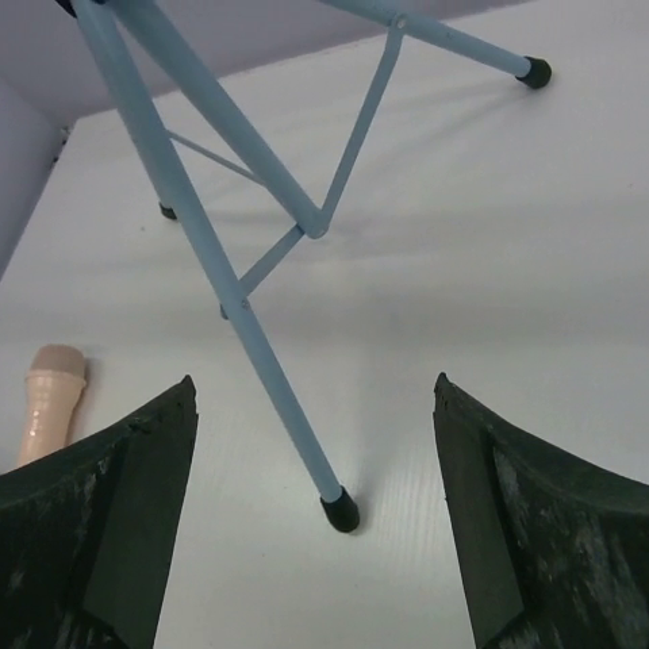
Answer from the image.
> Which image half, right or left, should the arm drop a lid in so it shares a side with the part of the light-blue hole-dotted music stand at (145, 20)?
left
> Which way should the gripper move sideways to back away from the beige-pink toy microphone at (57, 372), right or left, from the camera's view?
right
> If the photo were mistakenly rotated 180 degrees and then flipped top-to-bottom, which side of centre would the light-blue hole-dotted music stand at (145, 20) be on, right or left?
right
